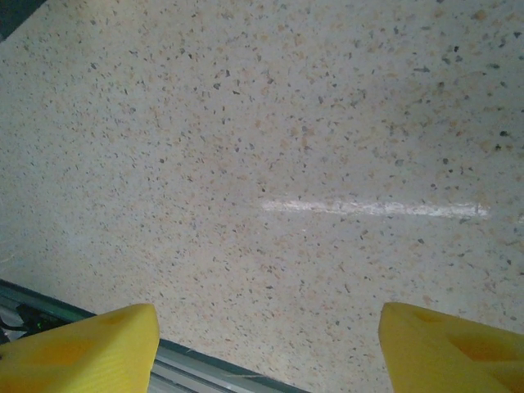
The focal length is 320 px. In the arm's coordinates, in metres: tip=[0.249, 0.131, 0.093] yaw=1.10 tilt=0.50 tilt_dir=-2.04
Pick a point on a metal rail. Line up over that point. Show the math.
Metal rail: at (213, 372)
Spot straight below the gripper: (348, 201)
Offset right in the picture: about -0.111 m
Offset up in the picture: about -0.210 m
Picture right, in the arm's axes = (cos(yaw), sin(yaw)) = (cos(1.10), sin(1.10)) = (0.454, 0.891)
Picture up, in the arm's axes = (-sin(yaw), cos(yaw)) = (-0.891, 0.454)
Move = offset right * picture right + offset up * picture up = -0.111 * (0.454, 0.891) + (-0.210) * (-0.891, 0.454) = (0.137, -0.194) m
New position = tip + move = (0.249, 0.131) + (0.137, -0.194) = (0.386, -0.063) m
Distance to move = sqrt(0.137^2 + (-0.194)^2) = 0.237 m
Lined up before moving (within 0.02 m)? 0.237 >= 0.02, so no
